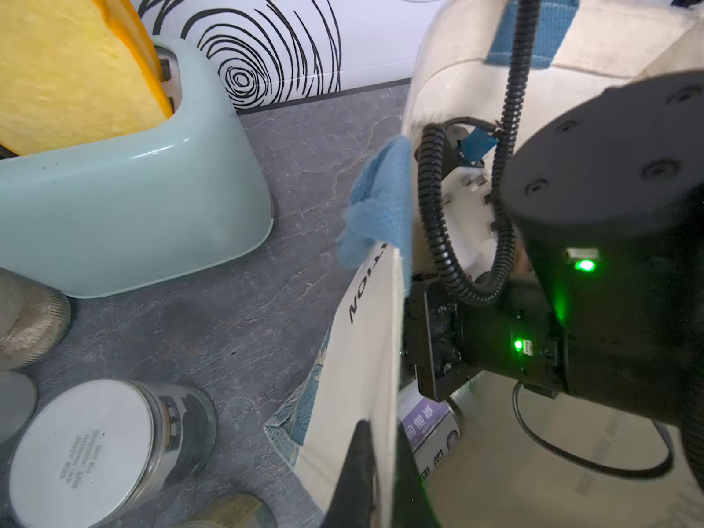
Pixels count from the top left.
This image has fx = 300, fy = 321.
Prompt: Say the depth of the spot at pixel (393,479). Reply in plain English.
Response: The estimated depth of the spot at pixel (393,479) from the camera is 2.7 in.

Prompt: From where this photo was taken, how far away is the spot at pixel (636,281)? Reply in plain English.
Response: From the lens, the spot at pixel (636,281) is about 2.7 in away.

Prompt: i need the depth for the spot at pixel (506,357)
Reply in plain English.
Response: In this image, the depth of the spot at pixel (506,357) is roughly 5.7 in.

Prompt: Can you tell me whether the spot at pixel (238,143) or the spot at pixel (551,50) is closer to the camera? Reply in plain English.
Response: Comparing the spot at pixel (238,143) with the spot at pixel (551,50), the nearer to the camera is the spot at pixel (551,50).

